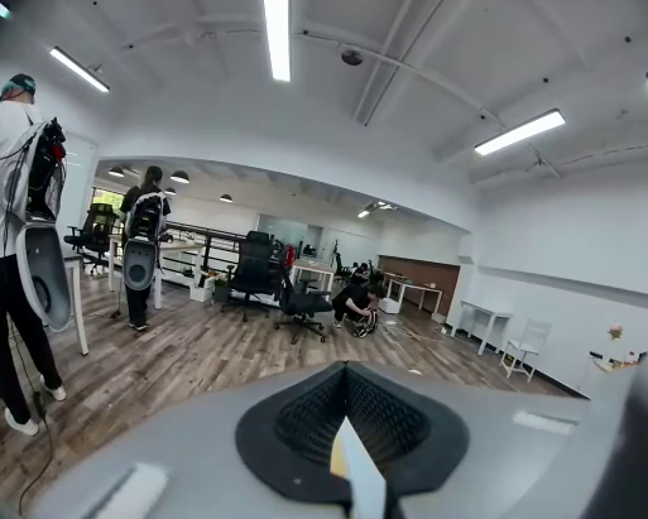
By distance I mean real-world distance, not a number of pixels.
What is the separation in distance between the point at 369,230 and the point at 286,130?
12.538 feet

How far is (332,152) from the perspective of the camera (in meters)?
2.889

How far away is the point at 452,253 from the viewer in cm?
412.5

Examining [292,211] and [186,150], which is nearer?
[186,150]

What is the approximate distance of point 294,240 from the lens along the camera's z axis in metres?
5.689

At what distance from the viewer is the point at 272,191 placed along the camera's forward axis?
5465 mm

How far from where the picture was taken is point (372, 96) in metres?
2.337

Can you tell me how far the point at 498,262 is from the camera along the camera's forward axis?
2.719m

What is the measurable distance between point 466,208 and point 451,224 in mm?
564

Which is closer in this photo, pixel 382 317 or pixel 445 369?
pixel 445 369

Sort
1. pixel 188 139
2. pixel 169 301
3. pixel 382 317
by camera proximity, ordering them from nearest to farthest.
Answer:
pixel 169 301, pixel 188 139, pixel 382 317

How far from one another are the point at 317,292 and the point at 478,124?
332.0 centimetres

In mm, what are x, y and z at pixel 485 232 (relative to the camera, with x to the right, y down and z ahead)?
(3293, -594, 3098)

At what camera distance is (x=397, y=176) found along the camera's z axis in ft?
10.033

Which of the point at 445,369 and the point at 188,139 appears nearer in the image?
the point at 445,369

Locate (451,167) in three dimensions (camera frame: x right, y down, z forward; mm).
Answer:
(2540, -1931, 3173)

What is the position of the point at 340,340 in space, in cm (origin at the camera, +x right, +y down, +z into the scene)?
(20.0, 105.4, 234.0)

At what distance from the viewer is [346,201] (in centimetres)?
568.2

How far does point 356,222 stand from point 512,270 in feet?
13.912

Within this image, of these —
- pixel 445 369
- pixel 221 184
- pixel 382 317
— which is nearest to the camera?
pixel 445 369

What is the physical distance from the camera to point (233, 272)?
9.693ft

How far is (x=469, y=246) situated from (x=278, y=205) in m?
5.078

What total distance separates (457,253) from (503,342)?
2.088m
